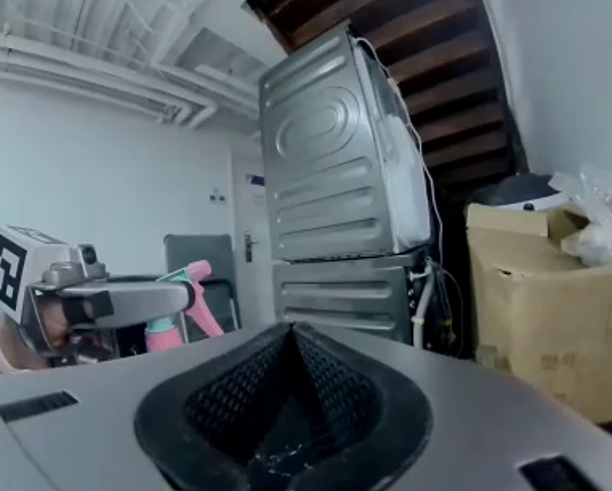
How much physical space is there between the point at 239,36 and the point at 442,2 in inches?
51.87

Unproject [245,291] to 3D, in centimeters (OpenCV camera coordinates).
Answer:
(-62.2, 48.6, 252.0)

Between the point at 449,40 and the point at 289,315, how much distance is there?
5.923 ft

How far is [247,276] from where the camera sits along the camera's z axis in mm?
2550

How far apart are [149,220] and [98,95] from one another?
3.714ft

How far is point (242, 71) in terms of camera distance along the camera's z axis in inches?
70.29

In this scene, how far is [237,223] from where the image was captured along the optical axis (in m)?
2.500

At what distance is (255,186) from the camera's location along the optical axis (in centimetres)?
269.9

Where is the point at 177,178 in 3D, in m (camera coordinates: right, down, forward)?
(-1.189, -0.577, 2.001)

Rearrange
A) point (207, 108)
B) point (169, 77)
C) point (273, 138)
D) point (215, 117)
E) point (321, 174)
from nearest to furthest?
point (321, 174)
point (273, 138)
point (169, 77)
point (207, 108)
point (215, 117)

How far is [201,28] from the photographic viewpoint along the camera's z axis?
1089 millimetres

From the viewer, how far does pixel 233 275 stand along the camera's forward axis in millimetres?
2189

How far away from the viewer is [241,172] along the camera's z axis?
2.549 meters

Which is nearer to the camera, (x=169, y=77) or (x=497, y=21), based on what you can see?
(x=497, y=21)

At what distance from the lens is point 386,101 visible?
77.0cm

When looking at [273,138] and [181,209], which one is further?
[181,209]

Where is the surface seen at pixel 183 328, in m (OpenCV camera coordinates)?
(-0.932, 0.661, 1.761)

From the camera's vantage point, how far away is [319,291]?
0.811 metres

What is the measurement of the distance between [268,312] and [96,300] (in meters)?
2.693

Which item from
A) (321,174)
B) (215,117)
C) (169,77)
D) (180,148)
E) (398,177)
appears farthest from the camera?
(215,117)

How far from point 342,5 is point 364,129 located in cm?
113.5

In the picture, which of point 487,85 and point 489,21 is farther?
point 487,85

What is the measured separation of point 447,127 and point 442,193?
67.8 centimetres
